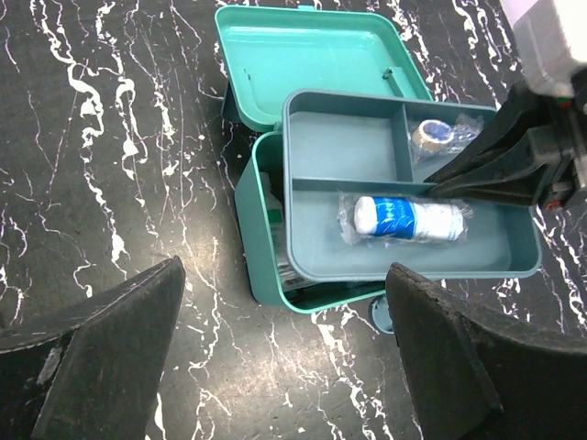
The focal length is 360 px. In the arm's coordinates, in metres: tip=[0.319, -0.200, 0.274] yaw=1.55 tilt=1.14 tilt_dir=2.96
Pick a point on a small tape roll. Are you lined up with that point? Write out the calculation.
Small tape roll: at (433, 135)
Where the gripper would land if lowered straight down: (206, 294)
Offset right in the image ~ 0.169 m
Offset up in the image ~ 0.135 m
Image right, in the arm's axes = (cos(yaw), sin(yaw)) = (cos(1.55), sin(1.55)) = (0.021, 1.000)
Image up, in the arm's axes = (-sin(yaw), cos(yaw)) = (-1.000, 0.021)
Move = offset right * image right + offset up * image up = 0.169 * (0.021, 1.000) + 0.135 * (-1.000, 0.021) = (-0.131, 0.172) m
Target = tip + move = (0.319, -0.200) + (-0.131, 0.172) = (0.188, -0.028) m
Distance to move = sqrt((-0.131)**2 + 0.172**2) = 0.216 m
Lined up (within 0.02 m)? 0.216 >= 0.02, so no
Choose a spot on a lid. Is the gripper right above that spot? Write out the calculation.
Lid: at (282, 50)
Where the gripper would land if lowered straight down: (206, 294)
Offset right in the image ~ 0.057 m
Offset up in the image ~ 0.259 m
Image right, in the arm's axes = (cos(yaw), sin(yaw)) = (cos(1.55), sin(1.55)) = (0.021, 1.000)
Image up, in the arm's axes = (-sin(yaw), cos(yaw)) = (-1.000, 0.021)
Move = offset right * image right + offset up * image up = 0.057 * (0.021, 1.000) + 0.259 * (-1.000, 0.021) = (-0.258, 0.062) m
Target = tip + move = (0.319, -0.200) + (-0.258, 0.062) = (0.061, -0.138) m
Distance to move = sqrt((-0.258)**2 + 0.062**2) = 0.265 m
Lined up (within 0.02 m)? 0.265 >= 0.02, so no
